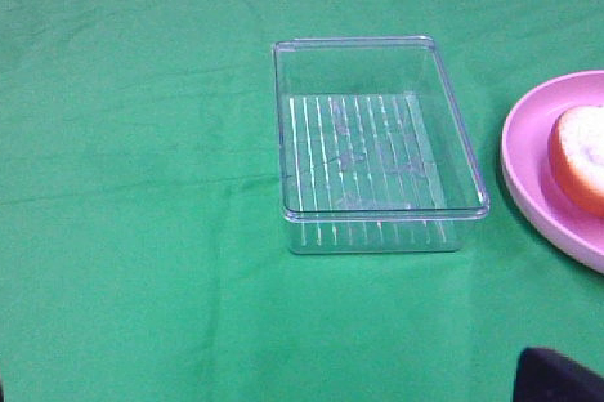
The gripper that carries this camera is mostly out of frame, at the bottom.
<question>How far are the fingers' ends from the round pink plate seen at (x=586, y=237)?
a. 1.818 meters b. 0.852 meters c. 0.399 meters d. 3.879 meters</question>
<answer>c</answer>
